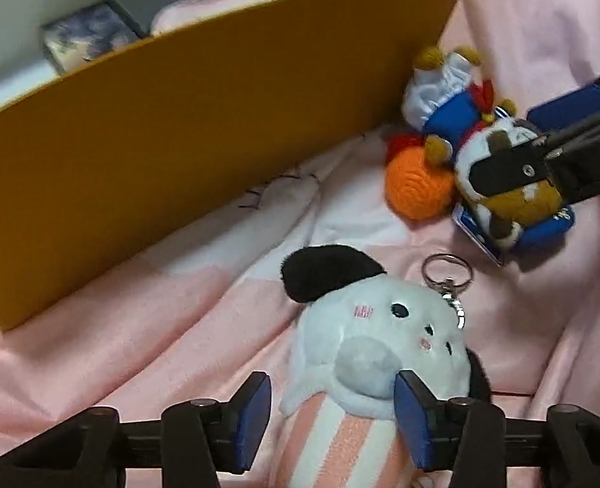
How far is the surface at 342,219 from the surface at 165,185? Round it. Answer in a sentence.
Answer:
Measured point to point, the surface at 342,219 and the surface at 165,185 are 11 cm apart.
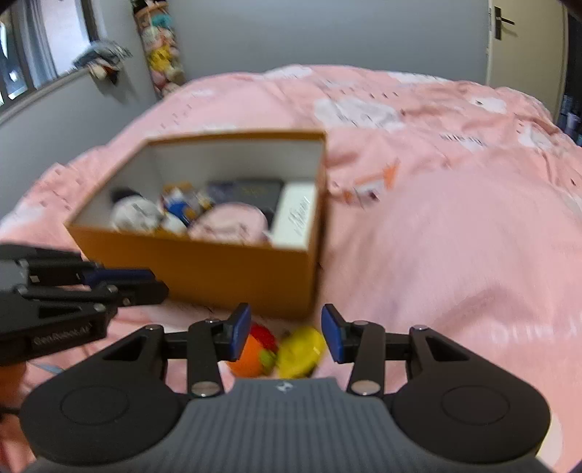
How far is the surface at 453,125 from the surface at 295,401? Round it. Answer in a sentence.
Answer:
Measured point to point, the surface at 453,125 and the surface at 295,401 are 74 cm apart.
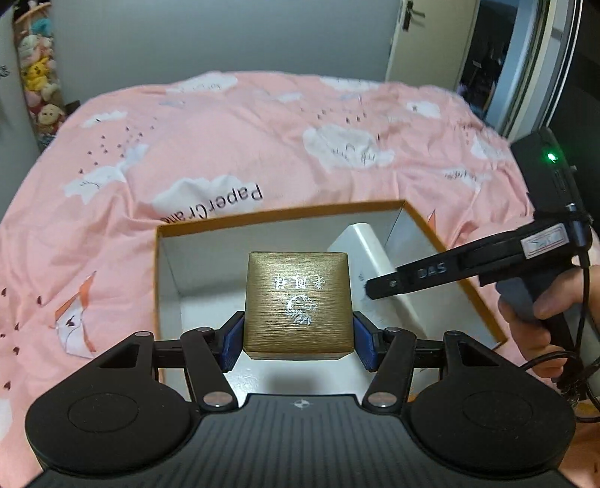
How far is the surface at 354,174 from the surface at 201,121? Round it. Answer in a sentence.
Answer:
Measured point to point, the surface at 354,174 and the surface at 201,121 are 31 cm apart.
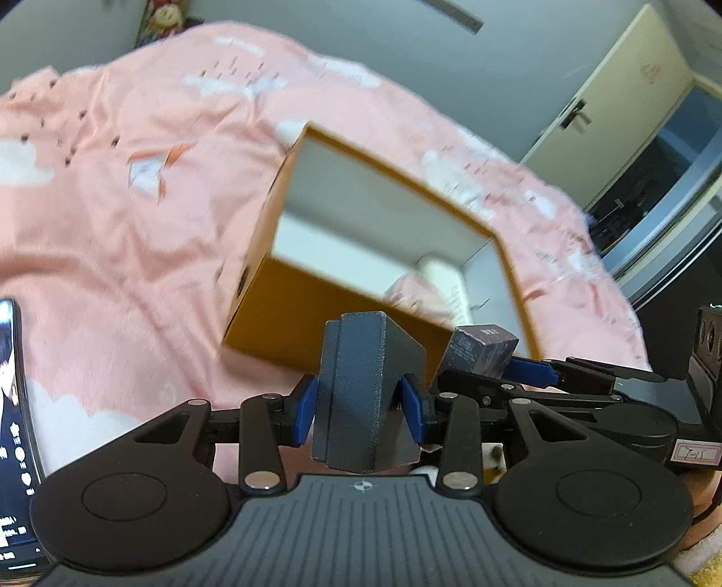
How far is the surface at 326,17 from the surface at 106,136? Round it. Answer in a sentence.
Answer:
Measured point to point, the surface at 326,17 and the surface at 106,136 are 175 cm apart.
